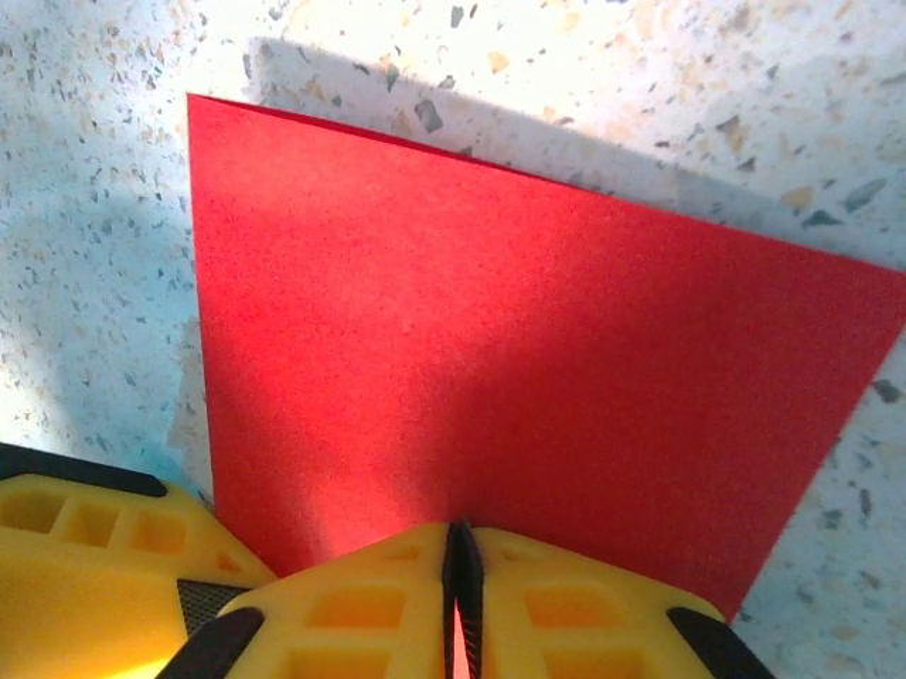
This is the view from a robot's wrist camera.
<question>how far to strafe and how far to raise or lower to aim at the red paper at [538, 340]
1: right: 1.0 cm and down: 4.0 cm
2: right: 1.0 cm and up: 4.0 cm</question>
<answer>2</answer>
